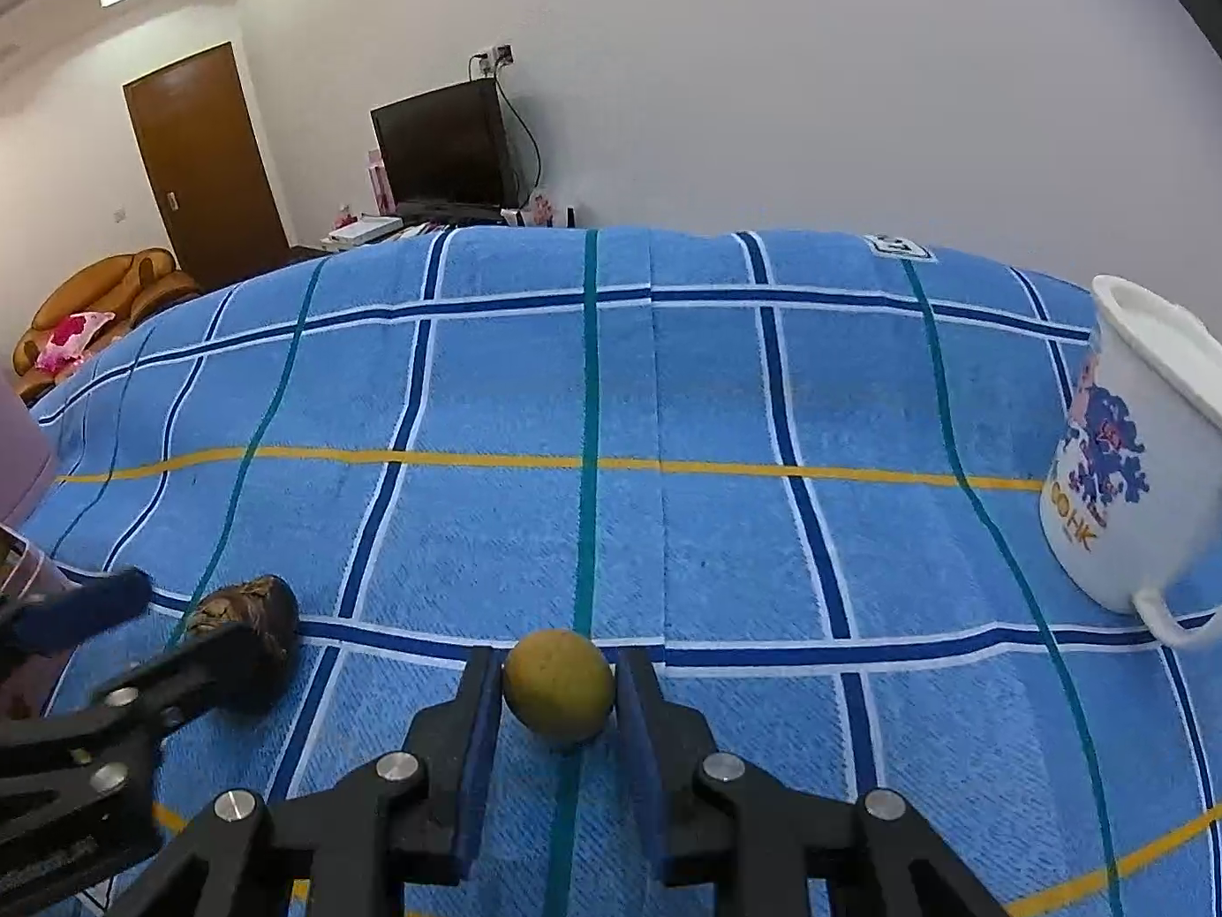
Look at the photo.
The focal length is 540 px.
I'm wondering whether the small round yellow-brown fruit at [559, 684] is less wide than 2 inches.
Yep
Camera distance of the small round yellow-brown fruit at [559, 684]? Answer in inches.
4.5 inches
